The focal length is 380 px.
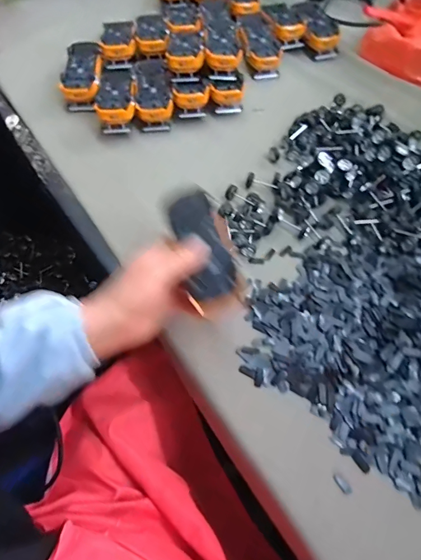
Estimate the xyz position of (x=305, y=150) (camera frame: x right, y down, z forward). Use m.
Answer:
(0.137, -0.189, 0.554)

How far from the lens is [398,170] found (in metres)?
0.508

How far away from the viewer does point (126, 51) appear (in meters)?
0.604

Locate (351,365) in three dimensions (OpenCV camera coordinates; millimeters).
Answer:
(150, 91, 406)

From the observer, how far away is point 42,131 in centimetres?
56.5

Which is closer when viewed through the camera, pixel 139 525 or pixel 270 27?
pixel 139 525

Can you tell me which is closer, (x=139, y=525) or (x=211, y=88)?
(x=139, y=525)

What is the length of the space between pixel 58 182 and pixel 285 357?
1.255ft

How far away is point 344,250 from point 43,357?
1.191 ft

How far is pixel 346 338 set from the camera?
16.67 inches

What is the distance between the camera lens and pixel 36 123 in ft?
1.884

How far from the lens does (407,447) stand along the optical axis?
37.9 centimetres

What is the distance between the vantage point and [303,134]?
0.556 meters

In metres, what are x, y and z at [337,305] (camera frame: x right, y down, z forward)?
(0.147, 0.030, 0.445)

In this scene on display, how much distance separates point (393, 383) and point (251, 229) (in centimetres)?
23.5

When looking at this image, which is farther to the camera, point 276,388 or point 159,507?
point 159,507

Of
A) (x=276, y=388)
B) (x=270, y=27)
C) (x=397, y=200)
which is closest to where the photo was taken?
(x=276, y=388)

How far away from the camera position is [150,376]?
0.559 m

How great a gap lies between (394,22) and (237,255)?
49.9 centimetres

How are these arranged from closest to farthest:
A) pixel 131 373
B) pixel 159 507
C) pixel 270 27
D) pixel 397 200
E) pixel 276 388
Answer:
1. pixel 276 388
2. pixel 159 507
3. pixel 397 200
4. pixel 131 373
5. pixel 270 27

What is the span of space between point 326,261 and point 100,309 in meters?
0.282

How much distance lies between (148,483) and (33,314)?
26.9cm

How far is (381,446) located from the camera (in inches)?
14.92
